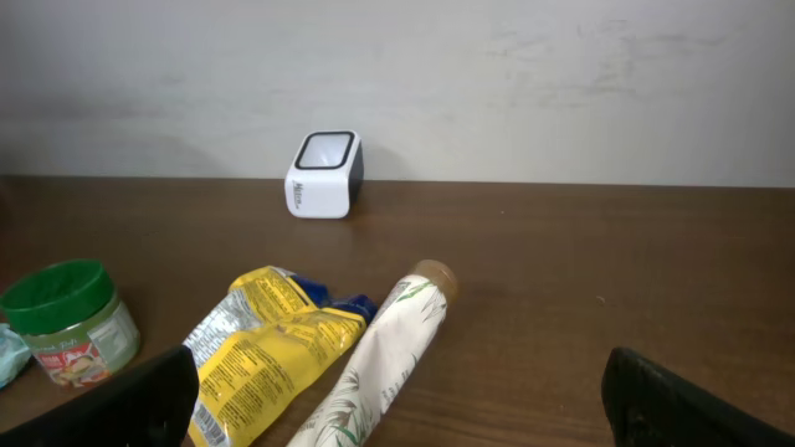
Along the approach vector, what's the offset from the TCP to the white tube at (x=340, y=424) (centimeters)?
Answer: The remaining forward travel before the fingers are even with the white tube at (x=340, y=424) is 8.2 cm.
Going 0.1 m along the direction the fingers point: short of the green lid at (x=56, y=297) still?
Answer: Yes.
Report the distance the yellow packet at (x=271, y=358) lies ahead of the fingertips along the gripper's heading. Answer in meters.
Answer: The forward distance from the fingertips along the gripper's axis to the yellow packet at (x=271, y=358) is 0.156 m.
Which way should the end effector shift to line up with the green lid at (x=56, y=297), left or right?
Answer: With the gripper as reference, the green lid at (x=56, y=297) sits to the left.
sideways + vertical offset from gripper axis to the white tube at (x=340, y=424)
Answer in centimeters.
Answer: Aligning the claw with the white tube at (x=340, y=424) in the tool frame takes 2.9 cm to the left and 12.1 cm down.
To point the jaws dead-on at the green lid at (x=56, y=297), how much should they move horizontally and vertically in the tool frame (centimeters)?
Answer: The alignment correction needed for the green lid at (x=56, y=297) in the gripper frame is 25.6 cm to the left and 10.5 cm down.
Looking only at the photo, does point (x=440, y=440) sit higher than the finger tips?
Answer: No.
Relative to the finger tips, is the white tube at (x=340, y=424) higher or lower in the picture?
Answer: The white tube at (x=340, y=424) is lower in the picture.
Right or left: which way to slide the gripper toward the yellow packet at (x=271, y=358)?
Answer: In this image, the yellow packet at (x=271, y=358) sits on the gripper's left.
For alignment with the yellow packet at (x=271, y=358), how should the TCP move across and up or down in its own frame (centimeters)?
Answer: To line the gripper up with the yellow packet at (x=271, y=358) in its own frame, it should move 9.1 cm to the left and 14.3 cm down.
